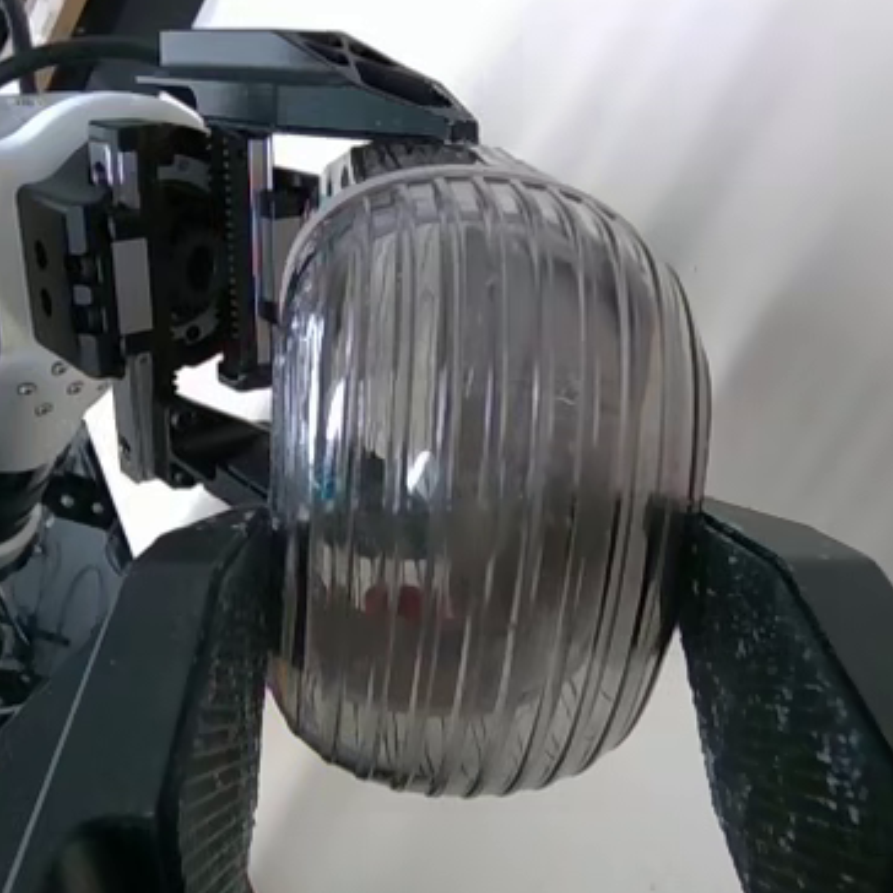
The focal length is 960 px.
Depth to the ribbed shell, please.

Roughly 8.5 cm.

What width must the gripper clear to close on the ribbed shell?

Roughly 4.2 cm.

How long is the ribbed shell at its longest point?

Roughly 6.6 cm.

